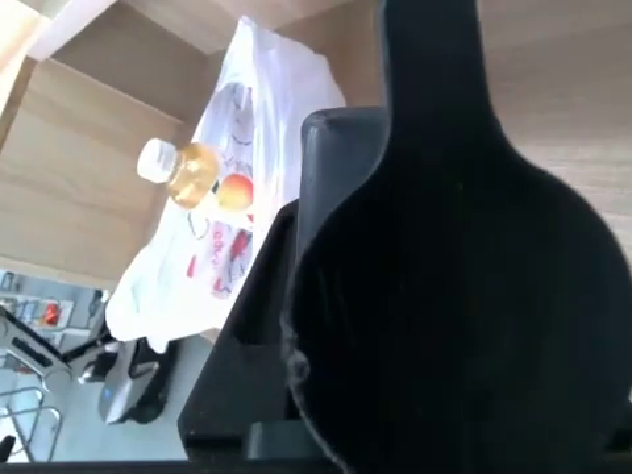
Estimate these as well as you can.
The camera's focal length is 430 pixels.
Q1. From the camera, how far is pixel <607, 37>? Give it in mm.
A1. 327

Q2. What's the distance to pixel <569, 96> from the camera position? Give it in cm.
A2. 33.3

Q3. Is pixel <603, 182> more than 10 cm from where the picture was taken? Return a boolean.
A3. True

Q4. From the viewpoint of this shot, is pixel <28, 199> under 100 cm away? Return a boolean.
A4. True

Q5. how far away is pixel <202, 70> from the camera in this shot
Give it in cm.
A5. 81.8

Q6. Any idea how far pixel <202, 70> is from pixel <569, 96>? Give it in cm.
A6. 67.1

